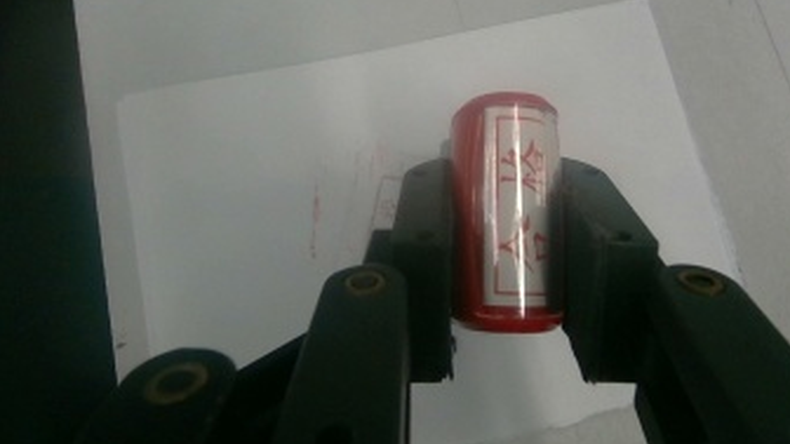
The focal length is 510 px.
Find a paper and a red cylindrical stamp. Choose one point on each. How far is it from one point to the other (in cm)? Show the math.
Paper: pixel (271, 153), depth ≈ 13.5 cm
Red cylindrical stamp: pixel (506, 146), depth ≈ 9.5 cm
Offset in the image plane ≈ 5.8 cm
Depth offset = 13.5 − 9.5 = 4.0 cm
Distance = √(offset in the image plane² + depth offset²) = √(5.8² + 4.0²) = 7.0 cm
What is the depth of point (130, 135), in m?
0.14
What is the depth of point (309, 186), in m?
0.13
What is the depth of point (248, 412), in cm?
6.2
